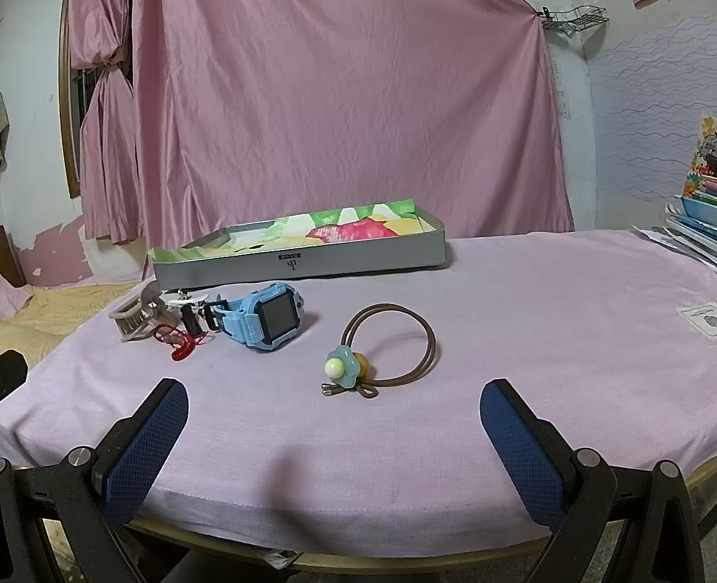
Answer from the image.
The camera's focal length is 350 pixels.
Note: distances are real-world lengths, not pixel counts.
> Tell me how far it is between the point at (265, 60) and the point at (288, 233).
86.0cm
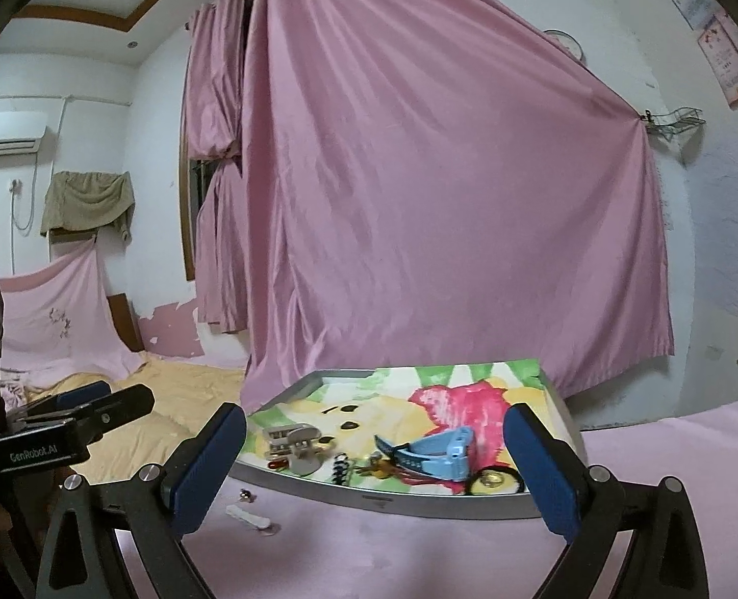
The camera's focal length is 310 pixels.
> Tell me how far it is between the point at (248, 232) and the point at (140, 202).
156.9cm
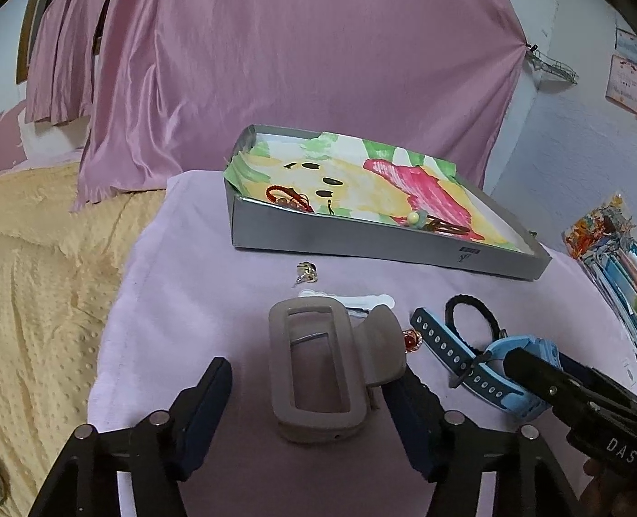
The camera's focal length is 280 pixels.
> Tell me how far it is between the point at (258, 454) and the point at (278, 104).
94.1cm
